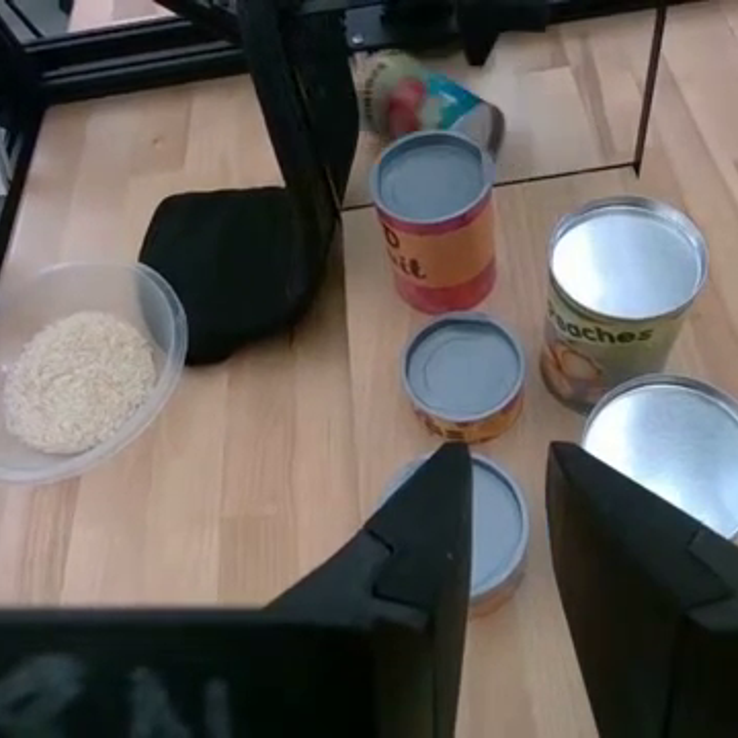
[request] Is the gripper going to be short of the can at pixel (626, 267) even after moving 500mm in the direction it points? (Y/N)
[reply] N
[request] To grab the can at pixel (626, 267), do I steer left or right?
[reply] right
